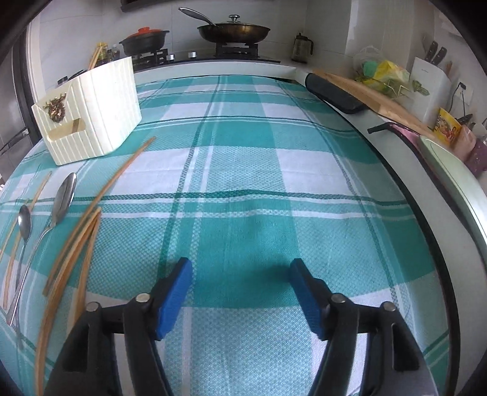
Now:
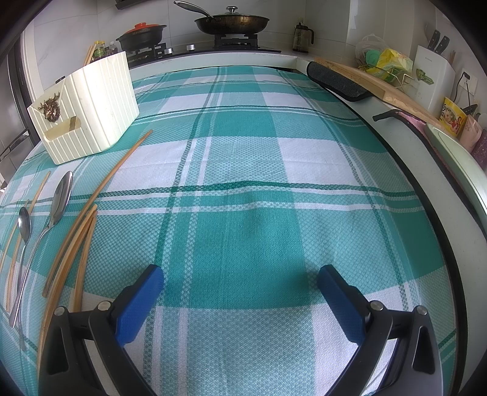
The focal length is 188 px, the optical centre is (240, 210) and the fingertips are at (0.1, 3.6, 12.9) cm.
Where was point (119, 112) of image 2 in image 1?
[123, 116]
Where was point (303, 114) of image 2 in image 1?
[301, 126]
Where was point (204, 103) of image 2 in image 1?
[205, 112]
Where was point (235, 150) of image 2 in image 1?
[236, 159]
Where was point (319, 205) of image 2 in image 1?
[314, 213]
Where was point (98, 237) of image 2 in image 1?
[102, 239]
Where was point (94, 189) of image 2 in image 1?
[98, 192]
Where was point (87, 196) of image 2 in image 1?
[90, 198]
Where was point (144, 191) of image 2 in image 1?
[148, 196]
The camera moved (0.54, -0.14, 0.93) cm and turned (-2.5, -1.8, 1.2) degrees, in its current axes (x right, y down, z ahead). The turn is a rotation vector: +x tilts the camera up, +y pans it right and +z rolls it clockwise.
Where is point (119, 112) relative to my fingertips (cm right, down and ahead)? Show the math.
Same point in image 1: (123, 116)
Lens distortion: too large to triangulate
Estimated depth ≈ 19.9 cm
Right of the camera ≈ -17.2 cm
Down from the camera ≈ -14.0 cm
Offset = (right, down, depth) - fingertips = (-17.2, -14.0, 19.9) - (0.1, 3.6, 12.9) = (-17.3, -17.6, 7.0) cm
Between the fingers? no
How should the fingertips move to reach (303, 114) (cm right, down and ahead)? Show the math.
Same point in image 1: (301, 126)
Lens distortion: too large to triangulate
Estimated depth ≈ 24.3 cm
Right of the camera ≈ 9.5 cm
Down from the camera ≈ -14.4 cm
Offset = (right, down, depth) - fingertips = (9.5, -14.4, 24.3) - (0.1, 3.6, 12.9) = (9.4, -18.0, 11.4) cm
Between the fingers? no
